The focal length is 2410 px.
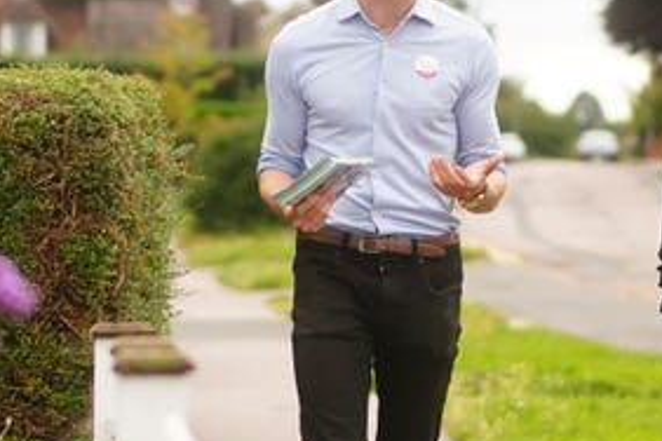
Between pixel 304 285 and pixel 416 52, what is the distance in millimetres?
666

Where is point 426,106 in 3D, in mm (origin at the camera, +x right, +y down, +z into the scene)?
(243, -291, 6191)

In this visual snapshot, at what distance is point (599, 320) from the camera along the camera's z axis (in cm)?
2440

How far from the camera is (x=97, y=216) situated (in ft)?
23.5

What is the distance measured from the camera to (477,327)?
2228 cm

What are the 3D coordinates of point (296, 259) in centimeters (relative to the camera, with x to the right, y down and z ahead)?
(-9, 10, 624)

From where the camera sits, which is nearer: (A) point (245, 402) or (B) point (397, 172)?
(B) point (397, 172)

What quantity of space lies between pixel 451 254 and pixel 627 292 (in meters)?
23.1

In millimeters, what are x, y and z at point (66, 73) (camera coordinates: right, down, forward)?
(-827, -459, 7533)

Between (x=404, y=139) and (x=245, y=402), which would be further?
(x=245, y=402)

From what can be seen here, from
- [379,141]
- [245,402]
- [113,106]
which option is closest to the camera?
[379,141]

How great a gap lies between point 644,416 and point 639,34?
61.8 meters

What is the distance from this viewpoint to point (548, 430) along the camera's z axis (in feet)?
44.3

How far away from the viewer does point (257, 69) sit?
79.3 metres

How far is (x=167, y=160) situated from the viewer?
26.7 ft

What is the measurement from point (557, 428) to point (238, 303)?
13165 mm

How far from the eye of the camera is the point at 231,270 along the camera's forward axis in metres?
32.7

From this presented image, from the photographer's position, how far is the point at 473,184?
5.93 meters

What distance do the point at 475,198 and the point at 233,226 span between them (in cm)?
4196

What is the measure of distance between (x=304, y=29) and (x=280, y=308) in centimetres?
1907

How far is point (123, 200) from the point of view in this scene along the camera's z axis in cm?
721

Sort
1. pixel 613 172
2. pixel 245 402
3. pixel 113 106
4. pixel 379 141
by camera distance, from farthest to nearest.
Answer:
pixel 613 172 → pixel 245 402 → pixel 113 106 → pixel 379 141

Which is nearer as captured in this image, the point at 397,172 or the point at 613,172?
the point at 397,172
